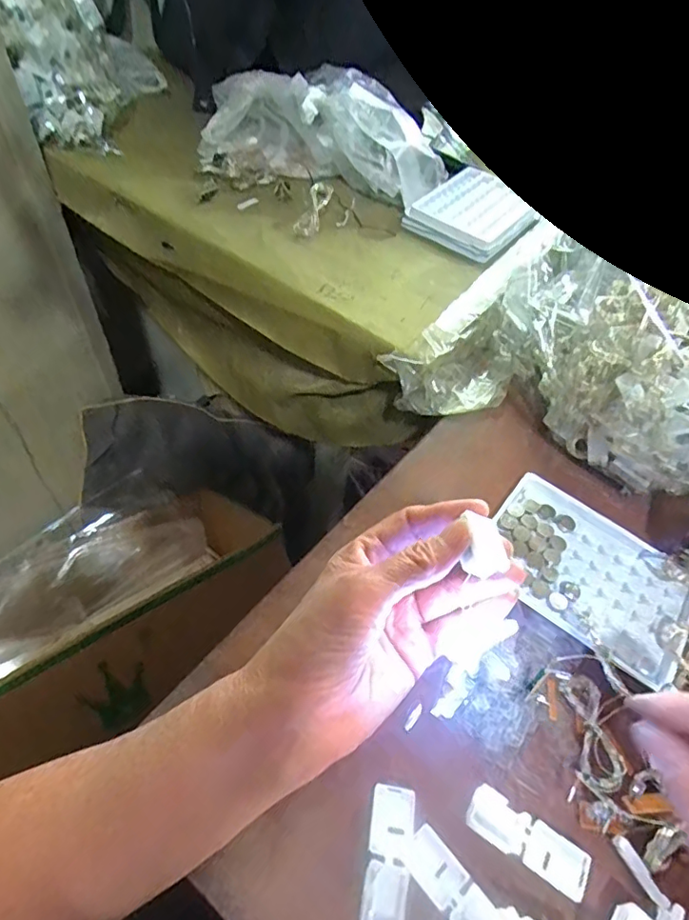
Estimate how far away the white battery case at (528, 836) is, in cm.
25.5
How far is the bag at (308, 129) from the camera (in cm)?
54.8
